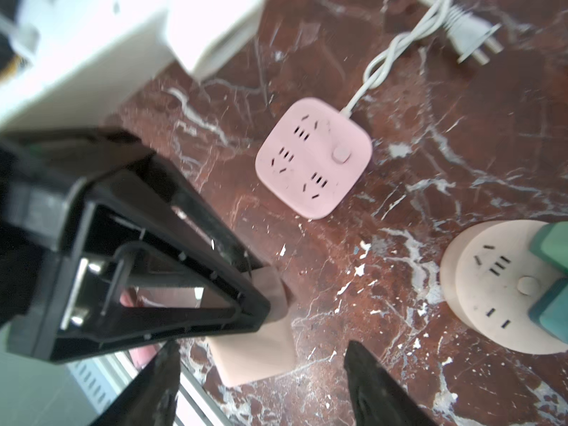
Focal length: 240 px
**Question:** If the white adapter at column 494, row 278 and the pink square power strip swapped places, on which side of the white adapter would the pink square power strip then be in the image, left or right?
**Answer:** right

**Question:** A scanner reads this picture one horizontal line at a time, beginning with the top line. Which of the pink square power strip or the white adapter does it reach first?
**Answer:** the pink square power strip

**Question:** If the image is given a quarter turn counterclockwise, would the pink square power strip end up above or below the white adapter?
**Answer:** below

